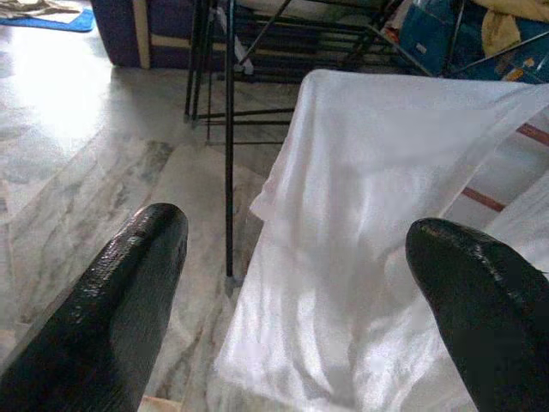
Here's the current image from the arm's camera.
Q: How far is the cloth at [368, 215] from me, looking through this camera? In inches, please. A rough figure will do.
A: Roughly 15in.
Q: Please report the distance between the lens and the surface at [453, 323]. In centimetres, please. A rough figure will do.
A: Its depth is about 8cm.
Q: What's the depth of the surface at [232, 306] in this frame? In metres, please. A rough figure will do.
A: Somewhere near 0.91m.
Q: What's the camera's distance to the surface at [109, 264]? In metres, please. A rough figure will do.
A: Looks like 0.07m.
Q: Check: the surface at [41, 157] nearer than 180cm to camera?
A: Yes.
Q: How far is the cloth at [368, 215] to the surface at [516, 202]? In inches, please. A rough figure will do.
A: Close to 5in.
